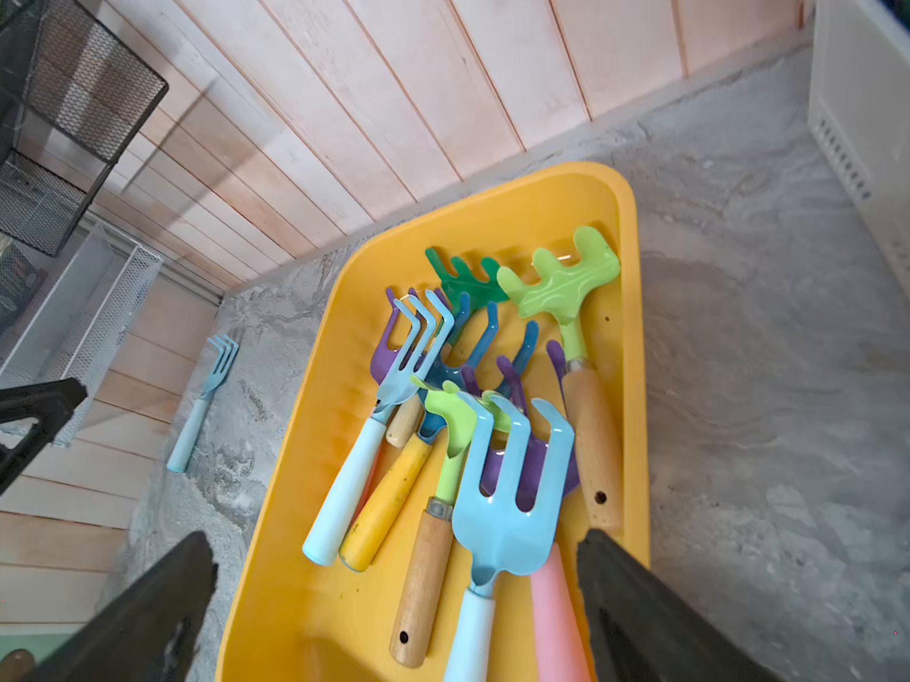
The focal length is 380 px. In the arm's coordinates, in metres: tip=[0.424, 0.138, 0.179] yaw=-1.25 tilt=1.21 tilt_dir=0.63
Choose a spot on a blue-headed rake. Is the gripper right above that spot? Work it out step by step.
Blue-headed rake: at (506, 519)
Spot straight below the gripper: (602, 601)
Error right in the picture ~ -0.033 m
Error up in the picture ~ 0.035 m
Picture right, in the arm's axes = (cos(yaw), sin(yaw)) = (cos(-1.25), sin(-1.25)) = (0.315, -0.949)
Picture up, in the arm's axes = (-sin(yaw), cos(yaw)) = (0.949, 0.315)
Move = error right * picture right + error up * picture up = -0.033 * (0.315, -0.949) + 0.035 * (0.949, 0.315) = (0.023, 0.042) m
Target = tip + move = (0.424, 0.138) + (0.023, 0.042) = (0.447, 0.180) m
Distance to move = sqrt(0.023**2 + 0.042**2) = 0.048 m
Lined up (within 0.02 m)? 0.048 >= 0.02, so no
